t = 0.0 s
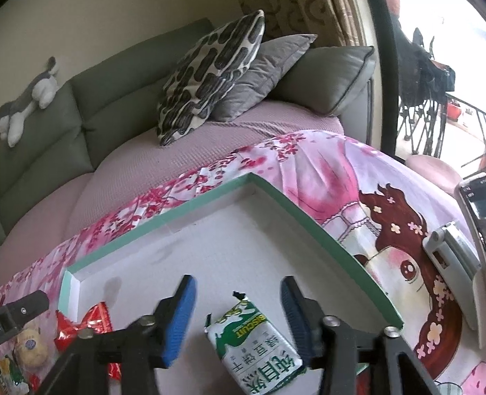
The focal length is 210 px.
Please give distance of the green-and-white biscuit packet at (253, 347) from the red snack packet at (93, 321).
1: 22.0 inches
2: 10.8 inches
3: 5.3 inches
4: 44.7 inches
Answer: 3
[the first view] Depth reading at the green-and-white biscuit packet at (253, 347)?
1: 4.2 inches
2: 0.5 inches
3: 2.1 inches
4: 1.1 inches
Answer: 1
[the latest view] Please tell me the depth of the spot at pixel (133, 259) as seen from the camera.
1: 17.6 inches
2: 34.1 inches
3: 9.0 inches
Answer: 3
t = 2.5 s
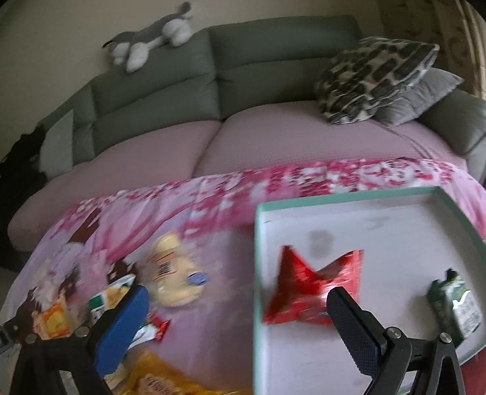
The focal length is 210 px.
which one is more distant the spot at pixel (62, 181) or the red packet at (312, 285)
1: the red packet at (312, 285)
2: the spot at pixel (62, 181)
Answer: 2
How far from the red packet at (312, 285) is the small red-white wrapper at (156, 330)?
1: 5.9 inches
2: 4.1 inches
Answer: 1
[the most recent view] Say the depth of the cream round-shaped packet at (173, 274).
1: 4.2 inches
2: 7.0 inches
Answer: 2
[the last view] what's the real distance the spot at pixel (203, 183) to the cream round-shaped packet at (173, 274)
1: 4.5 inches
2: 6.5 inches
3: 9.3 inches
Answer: 3
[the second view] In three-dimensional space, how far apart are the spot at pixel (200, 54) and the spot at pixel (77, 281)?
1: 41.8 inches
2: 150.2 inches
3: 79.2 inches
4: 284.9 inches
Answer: 1
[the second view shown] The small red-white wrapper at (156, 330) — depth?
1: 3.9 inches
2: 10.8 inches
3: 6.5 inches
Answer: 3
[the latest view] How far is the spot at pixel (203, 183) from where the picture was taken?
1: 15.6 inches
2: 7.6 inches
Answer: 1
